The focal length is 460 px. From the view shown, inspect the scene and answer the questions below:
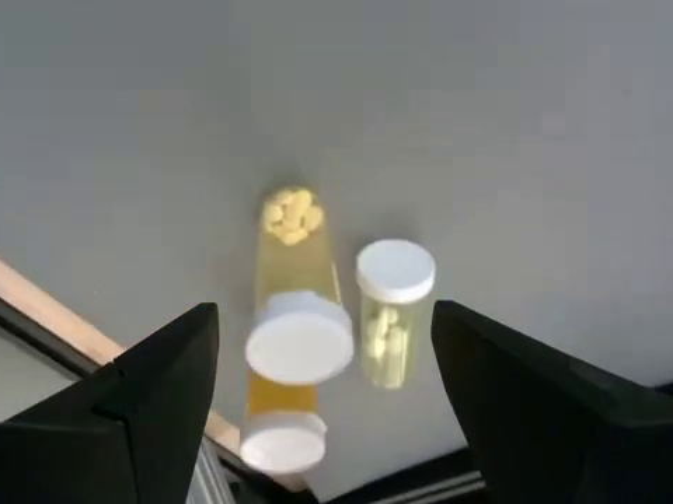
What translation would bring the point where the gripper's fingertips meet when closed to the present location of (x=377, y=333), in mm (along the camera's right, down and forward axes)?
(16, 13, 66)

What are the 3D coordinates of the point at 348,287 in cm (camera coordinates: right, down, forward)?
(0.4, 1.4, 17.8)

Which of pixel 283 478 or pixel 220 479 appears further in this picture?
pixel 283 478

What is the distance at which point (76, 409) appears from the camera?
5.6 centimetres

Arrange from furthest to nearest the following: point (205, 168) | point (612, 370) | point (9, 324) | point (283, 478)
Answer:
point (283, 478) > point (612, 370) > point (9, 324) > point (205, 168)

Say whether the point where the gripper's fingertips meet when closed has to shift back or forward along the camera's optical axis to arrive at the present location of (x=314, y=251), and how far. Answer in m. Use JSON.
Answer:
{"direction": "forward", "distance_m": 0.034}

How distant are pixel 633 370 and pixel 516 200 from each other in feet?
0.401

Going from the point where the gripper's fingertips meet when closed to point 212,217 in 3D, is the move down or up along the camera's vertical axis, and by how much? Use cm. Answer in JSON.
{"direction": "up", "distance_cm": 3.0}

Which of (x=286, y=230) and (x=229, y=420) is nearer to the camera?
(x=286, y=230)

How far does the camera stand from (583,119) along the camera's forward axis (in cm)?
14.4

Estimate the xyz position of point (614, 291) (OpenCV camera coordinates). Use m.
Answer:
(0.109, 0.016, 0.191)

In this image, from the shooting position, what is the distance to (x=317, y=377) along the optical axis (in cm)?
11.5

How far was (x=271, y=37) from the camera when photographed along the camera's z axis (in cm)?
12.0

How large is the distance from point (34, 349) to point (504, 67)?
0.207 m

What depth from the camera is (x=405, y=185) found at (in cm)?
15.3

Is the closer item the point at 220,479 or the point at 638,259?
the point at 638,259

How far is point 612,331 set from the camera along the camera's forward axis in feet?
0.674

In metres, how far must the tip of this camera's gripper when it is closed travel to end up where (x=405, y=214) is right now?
0.063

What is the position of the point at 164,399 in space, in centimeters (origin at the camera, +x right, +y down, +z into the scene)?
(-2.6, 2.3, 6.8)

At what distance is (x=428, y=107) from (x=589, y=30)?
4.5 centimetres

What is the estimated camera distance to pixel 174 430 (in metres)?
0.072

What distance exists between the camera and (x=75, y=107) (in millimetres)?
125

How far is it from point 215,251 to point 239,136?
0.150ft

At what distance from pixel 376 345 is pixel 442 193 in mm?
63

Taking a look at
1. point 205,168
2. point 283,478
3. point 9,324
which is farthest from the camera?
point 283,478

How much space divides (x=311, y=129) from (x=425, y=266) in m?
0.060

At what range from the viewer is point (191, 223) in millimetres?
154
